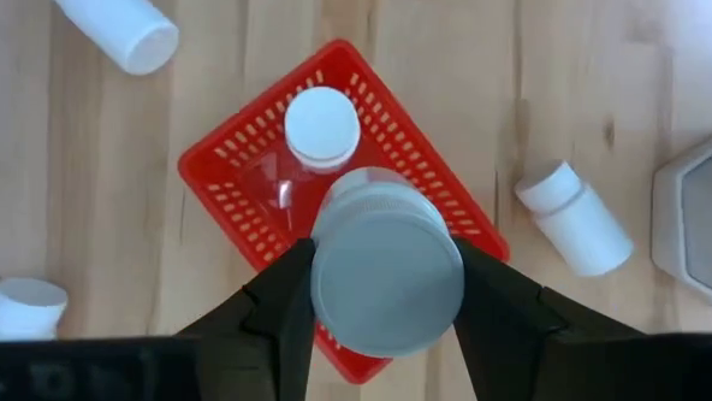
When the small white cylindrical pill bottle near x=387, y=273 and the standing bottle near x=321, y=129 are compared by distance to the camera, the closer is the small white cylindrical pill bottle.
Looking through the camera, the square red plastic basket near x=229, y=171 is about 245 mm away.
Going straight from the small white cylindrical pill bottle near x=387, y=273 to the standing bottle near x=321, y=129 covers 115 mm.
From the viewpoint of this photo, the surface at x=359, y=13 is 263 mm away.
By my estimate, the surface at x=140, y=130 is 251 mm from the camera.
The surface at x=545, y=42 has a depth from the camera of 274 mm.
Of the surface at x=27, y=325 and the surface at x=494, y=115, the camera is farther from the surface at x=494, y=115.
